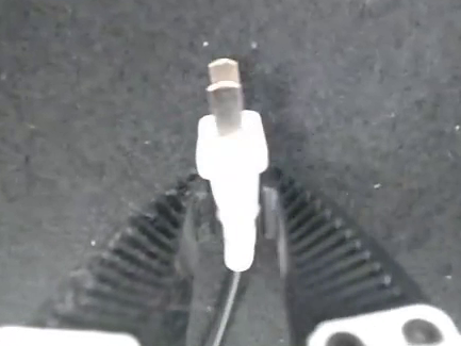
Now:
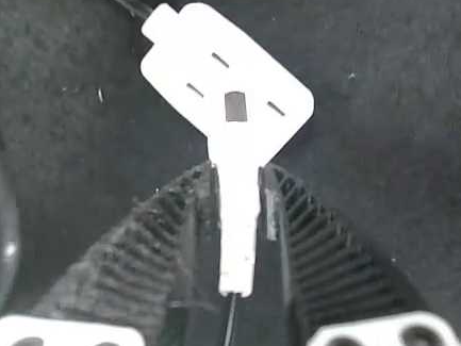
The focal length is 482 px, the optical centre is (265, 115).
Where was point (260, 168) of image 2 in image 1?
moved
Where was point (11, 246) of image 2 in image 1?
out of view
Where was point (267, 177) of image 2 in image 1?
moved
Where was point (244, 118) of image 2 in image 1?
moved
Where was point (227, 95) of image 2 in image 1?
moved
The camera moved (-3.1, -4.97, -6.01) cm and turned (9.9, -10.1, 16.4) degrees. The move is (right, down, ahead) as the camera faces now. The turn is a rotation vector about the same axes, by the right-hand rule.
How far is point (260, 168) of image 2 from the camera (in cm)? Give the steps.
Same point in image 1: it moved, so can't triangulate
Estimated depth ≈ 12.9 cm
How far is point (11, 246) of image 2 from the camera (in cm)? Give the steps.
Same point in image 1: out of view, so can't triangulate
Estimated depth ≈ 18.0 cm
